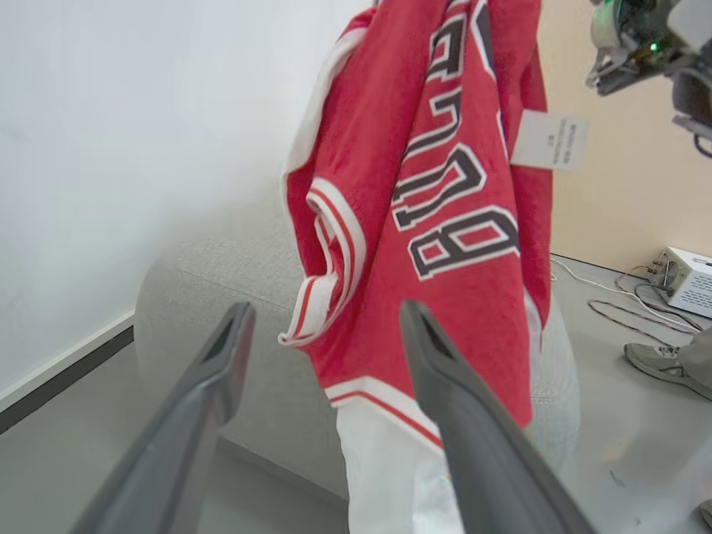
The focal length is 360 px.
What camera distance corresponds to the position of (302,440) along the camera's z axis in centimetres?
41.8

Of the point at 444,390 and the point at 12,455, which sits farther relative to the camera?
the point at 12,455

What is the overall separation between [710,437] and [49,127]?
1349 mm

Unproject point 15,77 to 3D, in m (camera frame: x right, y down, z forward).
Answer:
(-0.422, -0.239, 0.402)

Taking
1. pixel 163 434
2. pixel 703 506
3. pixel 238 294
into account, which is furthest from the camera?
pixel 703 506

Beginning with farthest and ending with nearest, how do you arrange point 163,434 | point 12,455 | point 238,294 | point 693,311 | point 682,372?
point 693,311, point 682,372, point 12,455, point 238,294, point 163,434

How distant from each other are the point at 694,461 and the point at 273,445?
83.6 cm

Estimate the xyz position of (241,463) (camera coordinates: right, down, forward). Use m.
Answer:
(-0.181, 0.314, 0.545)

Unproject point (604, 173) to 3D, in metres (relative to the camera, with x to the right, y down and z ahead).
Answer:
(0.867, -0.327, 1.341)

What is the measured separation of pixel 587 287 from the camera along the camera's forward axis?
1352mm

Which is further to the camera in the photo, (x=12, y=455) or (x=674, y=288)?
(x=674, y=288)

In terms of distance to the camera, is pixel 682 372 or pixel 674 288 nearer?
pixel 682 372

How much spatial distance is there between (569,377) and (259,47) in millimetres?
911

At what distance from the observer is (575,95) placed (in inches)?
49.84

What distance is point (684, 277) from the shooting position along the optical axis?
4.105 feet

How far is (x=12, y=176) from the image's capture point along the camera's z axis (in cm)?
42.7

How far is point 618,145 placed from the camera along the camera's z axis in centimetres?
129.1

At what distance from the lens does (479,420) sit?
70 millimetres

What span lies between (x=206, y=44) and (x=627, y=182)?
54.84 inches

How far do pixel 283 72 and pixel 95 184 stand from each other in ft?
2.084

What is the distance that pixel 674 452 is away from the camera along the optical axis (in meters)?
0.737

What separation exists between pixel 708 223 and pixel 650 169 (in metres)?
0.282

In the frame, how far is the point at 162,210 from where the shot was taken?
2.325 feet
